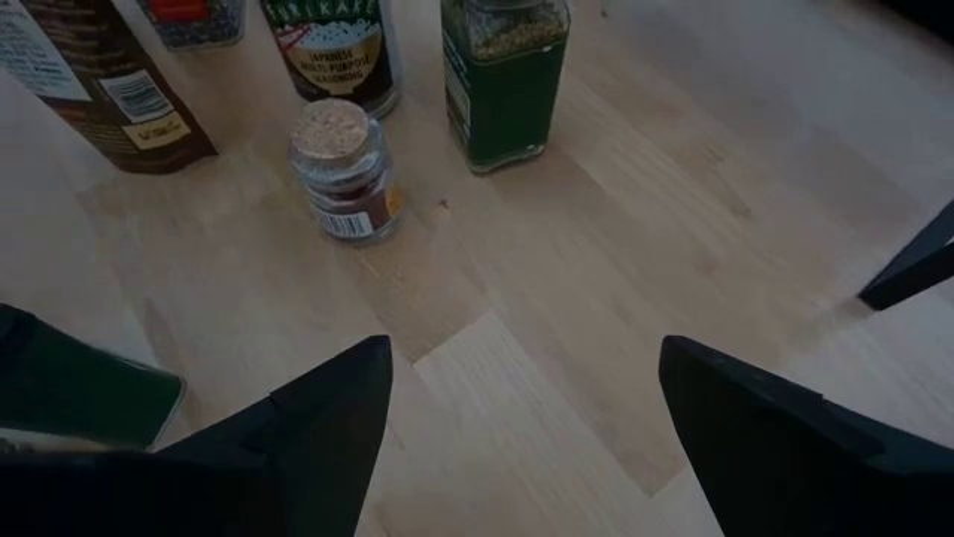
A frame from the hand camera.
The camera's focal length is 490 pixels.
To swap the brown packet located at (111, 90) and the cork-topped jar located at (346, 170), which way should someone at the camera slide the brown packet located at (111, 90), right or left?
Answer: right
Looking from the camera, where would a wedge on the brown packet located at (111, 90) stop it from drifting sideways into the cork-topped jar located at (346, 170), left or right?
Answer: right
